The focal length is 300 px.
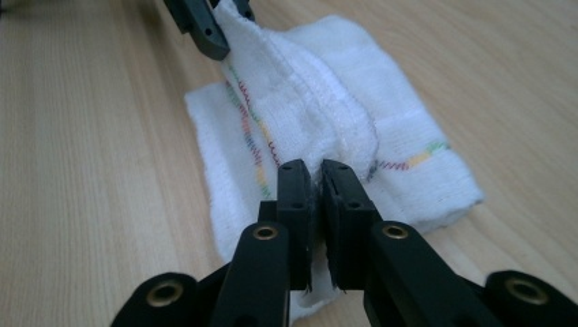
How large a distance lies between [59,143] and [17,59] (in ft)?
0.314

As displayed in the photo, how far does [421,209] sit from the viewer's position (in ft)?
0.383

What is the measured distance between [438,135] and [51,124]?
0.229m

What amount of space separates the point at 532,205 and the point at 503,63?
115mm

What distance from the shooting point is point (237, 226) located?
0.438 feet

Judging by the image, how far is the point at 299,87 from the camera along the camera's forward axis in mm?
105

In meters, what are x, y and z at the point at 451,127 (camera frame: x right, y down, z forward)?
(0.104, -0.023, 0.187)

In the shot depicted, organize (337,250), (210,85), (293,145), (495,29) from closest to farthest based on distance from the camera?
(337,250)
(293,145)
(210,85)
(495,29)

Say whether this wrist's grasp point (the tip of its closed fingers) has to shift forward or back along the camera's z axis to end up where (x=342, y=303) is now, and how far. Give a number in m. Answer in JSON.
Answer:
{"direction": "forward", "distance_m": 0.023}

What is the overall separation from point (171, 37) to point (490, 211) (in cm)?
24.7

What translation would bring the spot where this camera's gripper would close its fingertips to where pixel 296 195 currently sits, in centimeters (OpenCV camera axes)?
(-0.7, 0.2, -3.4)

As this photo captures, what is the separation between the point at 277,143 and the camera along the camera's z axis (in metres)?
0.109

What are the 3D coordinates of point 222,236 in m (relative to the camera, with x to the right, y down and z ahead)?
(-0.030, 0.034, 0.137)

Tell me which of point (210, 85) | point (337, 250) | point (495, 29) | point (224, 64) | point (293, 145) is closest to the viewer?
point (337, 250)

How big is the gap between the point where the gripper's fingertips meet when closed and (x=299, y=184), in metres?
0.030

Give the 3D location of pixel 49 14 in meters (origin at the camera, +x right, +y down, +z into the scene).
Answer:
(-0.198, -0.124, 0.245)

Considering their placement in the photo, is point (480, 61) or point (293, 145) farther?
point (480, 61)

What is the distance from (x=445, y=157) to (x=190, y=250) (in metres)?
0.132

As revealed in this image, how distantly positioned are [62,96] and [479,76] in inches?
11.42

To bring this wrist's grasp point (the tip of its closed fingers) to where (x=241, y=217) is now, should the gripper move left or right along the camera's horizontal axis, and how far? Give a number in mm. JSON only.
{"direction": "left", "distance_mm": 30}

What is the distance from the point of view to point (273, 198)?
0.357ft

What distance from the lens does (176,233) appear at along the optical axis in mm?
152

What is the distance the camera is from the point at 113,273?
0.142 m

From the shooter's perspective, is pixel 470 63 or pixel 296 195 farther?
pixel 470 63

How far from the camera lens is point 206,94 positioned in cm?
19.1

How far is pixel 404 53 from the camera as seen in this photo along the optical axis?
22.2 cm

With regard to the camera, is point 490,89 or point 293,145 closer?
point 293,145
